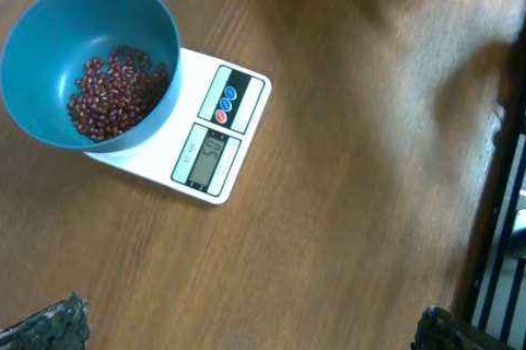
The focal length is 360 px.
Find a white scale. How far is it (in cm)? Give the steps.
Location: (189, 158)
Endpoints: (156, 181), (204, 55)
Apparent size = √((204 − 156)² + (181 − 55)²) = 135 px
Physical size ≈ 15.3 cm
Distance from the camera = focal length × physical size ÷ apparent size = 360 × 15.3 ÷ 135 = 40.8 cm
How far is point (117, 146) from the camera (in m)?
0.320
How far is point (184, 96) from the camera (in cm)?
38.7
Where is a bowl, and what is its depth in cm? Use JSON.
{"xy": [68, 31], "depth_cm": 36.1}
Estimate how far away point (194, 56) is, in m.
0.398
